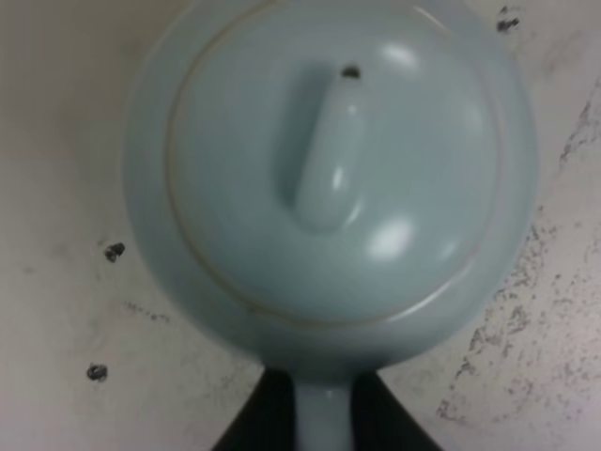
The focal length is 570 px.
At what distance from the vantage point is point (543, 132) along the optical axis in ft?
0.82

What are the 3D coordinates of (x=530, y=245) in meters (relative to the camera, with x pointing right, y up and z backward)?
(0.105, -0.010, -0.261)

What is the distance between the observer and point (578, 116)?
246 millimetres

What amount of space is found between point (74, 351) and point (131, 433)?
0.171ft

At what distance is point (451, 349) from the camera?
274 mm

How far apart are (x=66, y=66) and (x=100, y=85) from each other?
0.02m

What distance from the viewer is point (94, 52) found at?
27.0 centimetres

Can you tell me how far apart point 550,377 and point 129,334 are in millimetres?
205

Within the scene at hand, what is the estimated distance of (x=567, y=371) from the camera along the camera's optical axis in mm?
268

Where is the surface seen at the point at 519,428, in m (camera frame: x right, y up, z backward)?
(0.105, -0.098, -0.275)

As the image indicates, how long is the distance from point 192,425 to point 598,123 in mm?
239

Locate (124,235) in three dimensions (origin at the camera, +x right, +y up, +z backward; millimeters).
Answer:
(-86, -6, -282)

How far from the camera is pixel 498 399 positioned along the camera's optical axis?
0.900ft

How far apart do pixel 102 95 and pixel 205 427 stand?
0.17 m

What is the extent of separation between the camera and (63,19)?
0.27 metres

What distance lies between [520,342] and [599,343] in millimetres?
34

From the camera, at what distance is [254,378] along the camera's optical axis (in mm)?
284

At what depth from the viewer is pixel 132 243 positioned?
11.09 inches
